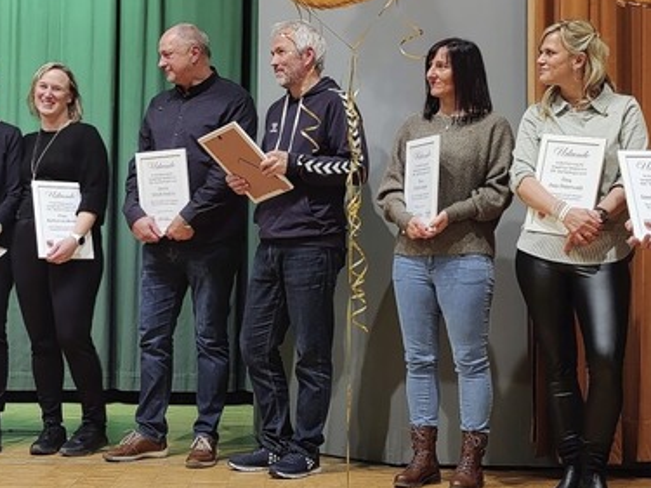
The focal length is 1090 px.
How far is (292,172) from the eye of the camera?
12.7 ft

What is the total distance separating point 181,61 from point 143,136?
0.37 m

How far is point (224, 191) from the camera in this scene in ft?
13.4

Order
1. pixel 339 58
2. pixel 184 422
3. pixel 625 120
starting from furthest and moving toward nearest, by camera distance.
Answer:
pixel 184 422, pixel 339 58, pixel 625 120

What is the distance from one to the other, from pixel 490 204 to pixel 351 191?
0.51 metres

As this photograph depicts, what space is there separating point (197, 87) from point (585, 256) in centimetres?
168

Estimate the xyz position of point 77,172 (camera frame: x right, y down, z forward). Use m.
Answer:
(-1.01, -0.29, 4.38)

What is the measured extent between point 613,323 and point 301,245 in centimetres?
111

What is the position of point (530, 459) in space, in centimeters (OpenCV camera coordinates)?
(77, 81, 419)

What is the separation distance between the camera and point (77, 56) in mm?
6062

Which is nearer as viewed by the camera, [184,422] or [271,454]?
[271,454]

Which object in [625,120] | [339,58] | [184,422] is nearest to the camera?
[625,120]

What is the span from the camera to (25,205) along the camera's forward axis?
172 inches

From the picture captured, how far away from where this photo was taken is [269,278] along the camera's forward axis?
402 centimetres

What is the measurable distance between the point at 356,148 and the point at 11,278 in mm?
1744

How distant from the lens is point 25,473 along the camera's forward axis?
3898 millimetres

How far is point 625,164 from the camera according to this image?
327 cm

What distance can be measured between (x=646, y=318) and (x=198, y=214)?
170 centimetres

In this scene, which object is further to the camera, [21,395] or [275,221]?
[21,395]

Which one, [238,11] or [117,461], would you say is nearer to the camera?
[117,461]

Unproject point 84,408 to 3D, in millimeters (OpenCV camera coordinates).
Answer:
(-998, 683, 4468)

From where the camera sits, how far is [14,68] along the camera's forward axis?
6.08 m

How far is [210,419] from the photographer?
422cm
